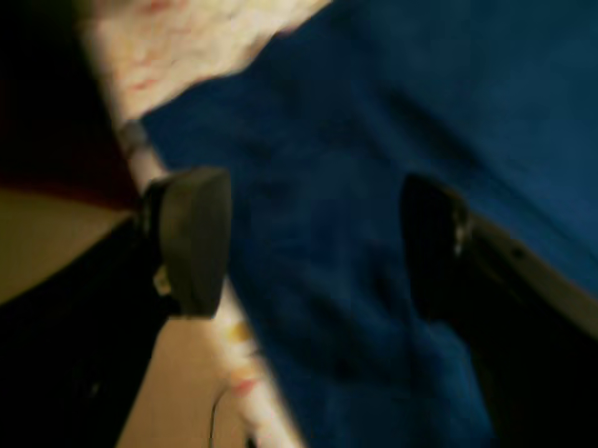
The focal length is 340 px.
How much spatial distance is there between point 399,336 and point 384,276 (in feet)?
0.114

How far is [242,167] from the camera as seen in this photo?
0.764 ft

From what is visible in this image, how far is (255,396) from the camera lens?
210mm

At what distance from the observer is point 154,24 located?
0.263 metres

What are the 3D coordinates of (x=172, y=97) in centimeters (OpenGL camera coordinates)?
(-9.2, 9.2, -25.2)

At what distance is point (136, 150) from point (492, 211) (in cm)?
24.3

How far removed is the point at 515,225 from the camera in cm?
18.4

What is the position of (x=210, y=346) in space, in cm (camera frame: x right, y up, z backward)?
(-5.8, -8.1, -22.6)

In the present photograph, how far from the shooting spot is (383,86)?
21.2 cm

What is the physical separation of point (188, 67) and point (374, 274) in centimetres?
19.7

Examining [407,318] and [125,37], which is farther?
[125,37]

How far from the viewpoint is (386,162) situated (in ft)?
0.680

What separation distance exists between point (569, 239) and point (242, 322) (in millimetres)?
193

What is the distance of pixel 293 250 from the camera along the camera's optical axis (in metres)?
0.217

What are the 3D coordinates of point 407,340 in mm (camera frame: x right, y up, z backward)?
(62, -66, -192)

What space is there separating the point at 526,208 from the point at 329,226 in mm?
111

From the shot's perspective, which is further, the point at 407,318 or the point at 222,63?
the point at 222,63

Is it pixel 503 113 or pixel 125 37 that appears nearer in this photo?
pixel 503 113

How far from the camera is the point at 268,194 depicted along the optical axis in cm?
22.6

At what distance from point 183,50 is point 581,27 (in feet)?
0.832

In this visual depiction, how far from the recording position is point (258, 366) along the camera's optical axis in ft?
0.698
